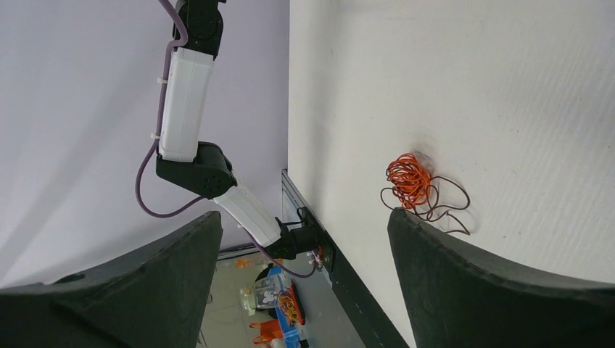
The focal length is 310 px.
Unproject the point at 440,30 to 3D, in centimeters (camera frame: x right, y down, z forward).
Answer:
(14.4, -15.9, 33.7)

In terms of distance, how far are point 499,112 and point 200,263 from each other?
289 mm

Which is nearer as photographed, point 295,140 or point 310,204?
point 310,204

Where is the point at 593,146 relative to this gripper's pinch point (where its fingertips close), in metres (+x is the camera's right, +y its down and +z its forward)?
(0.206, -0.039, 0.072)

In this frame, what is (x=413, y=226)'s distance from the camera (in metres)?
0.116

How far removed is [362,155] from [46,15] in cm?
72.1

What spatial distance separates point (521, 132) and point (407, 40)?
0.187 metres

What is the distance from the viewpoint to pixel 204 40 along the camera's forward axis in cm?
41.4

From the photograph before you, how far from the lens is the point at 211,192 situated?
0.551 metres

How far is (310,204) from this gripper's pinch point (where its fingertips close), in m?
0.664

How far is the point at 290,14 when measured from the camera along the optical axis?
2.533ft

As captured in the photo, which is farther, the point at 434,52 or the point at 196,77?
the point at 196,77

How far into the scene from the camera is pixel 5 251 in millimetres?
864

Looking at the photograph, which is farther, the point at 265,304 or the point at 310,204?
the point at 265,304

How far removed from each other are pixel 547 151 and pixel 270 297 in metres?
1.036

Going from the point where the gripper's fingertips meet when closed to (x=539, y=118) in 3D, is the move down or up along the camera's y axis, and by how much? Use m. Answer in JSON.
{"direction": "up", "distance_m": 0.066}

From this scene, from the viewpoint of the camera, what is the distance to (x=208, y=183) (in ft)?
1.761

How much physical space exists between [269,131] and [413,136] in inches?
23.90

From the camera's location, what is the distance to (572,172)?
0.236m

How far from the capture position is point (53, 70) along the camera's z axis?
0.700m

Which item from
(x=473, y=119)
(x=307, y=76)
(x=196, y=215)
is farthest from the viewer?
(x=196, y=215)

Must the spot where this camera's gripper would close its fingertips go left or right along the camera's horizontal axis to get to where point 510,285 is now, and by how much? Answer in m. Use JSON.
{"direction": "right", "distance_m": 0.041}

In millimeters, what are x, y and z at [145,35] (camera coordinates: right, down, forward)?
(-379, -328, 723)

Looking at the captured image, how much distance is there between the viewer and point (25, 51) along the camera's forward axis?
0.669 m

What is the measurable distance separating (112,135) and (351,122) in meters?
0.639

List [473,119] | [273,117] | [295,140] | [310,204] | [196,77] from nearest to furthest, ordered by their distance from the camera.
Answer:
[473,119], [196,77], [310,204], [295,140], [273,117]

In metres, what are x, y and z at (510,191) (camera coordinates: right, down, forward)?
(0.187, 0.014, 0.286)
